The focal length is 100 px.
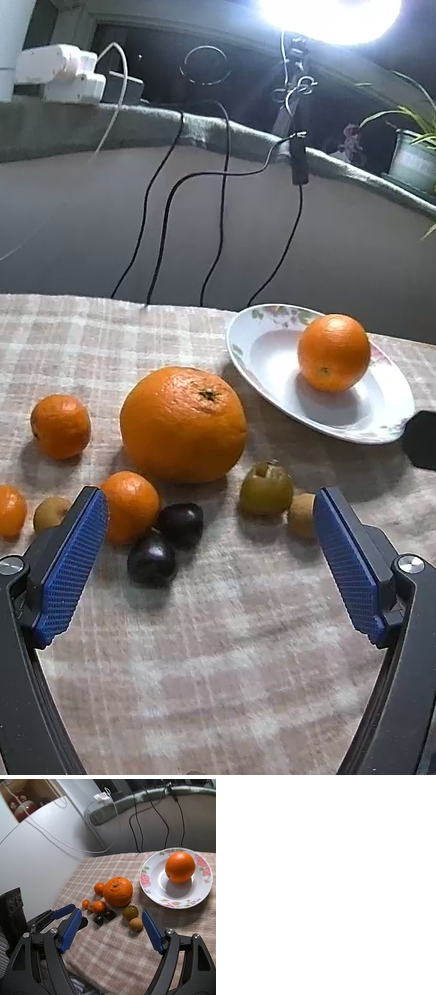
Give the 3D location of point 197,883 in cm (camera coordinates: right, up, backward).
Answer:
(19.6, 0.6, -16.0)

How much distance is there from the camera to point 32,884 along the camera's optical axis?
36.7 cm

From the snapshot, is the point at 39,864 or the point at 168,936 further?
the point at 39,864

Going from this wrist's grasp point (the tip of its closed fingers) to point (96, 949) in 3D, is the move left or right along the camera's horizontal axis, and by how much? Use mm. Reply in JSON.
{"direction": "left", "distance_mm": 33}

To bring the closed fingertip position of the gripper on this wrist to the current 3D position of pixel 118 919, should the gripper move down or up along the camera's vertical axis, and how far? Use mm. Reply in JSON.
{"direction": "down", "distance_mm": 43}

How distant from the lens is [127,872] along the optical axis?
0.315 meters

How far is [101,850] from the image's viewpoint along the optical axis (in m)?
0.648

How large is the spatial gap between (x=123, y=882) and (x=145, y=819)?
1.060 ft

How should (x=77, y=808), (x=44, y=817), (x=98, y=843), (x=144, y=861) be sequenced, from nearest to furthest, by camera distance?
1. (x=144, y=861)
2. (x=44, y=817)
3. (x=77, y=808)
4. (x=98, y=843)

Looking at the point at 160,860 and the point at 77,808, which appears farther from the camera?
the point at 77,808

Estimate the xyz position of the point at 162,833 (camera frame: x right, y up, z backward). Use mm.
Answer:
(236, 233, -353)

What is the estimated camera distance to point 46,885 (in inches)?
16.55

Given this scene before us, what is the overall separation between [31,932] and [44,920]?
4.6 centimetres

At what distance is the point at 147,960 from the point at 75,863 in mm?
526

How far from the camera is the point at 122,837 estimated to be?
1.614 ft

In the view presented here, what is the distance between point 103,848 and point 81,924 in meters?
0.589

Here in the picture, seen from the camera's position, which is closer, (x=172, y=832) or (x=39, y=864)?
(x=172, y=832)

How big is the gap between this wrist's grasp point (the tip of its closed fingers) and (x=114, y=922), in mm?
112

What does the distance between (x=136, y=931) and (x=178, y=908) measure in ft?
0.311

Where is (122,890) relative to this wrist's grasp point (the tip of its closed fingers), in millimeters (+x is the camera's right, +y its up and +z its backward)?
(26, 27, -89)

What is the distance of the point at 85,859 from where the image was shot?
20.83 inches

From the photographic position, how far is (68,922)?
0.087 meters

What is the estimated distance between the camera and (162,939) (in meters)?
0.064

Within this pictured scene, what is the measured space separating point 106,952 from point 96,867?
0.329m

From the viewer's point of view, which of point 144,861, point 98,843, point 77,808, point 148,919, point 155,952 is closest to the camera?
point 148,919

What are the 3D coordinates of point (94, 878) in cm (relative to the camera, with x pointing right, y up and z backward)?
(-5.3, 3.2, -38.7)

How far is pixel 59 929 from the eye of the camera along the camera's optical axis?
2.98 inches
